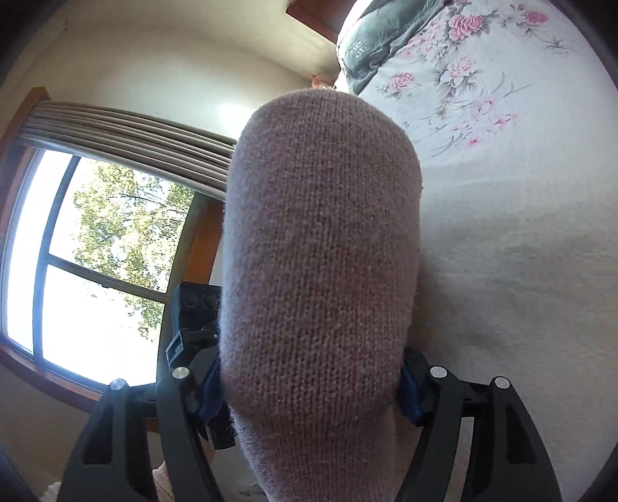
- Which of the two, the spot at <205, 197> or the spot at <246, 285>, is further from the camera?
- the spot at <205, 197>
- What is the depth value of the spot at <326, 299>?
- 7.3 cm
- Is the spot at <253, 221> located more distant from the camera compared to the spot at <138, 250>? (Y/N)
- N
- Looking at this photo, what's the depth of the spot at <309, 78>?
- 146.8 cm
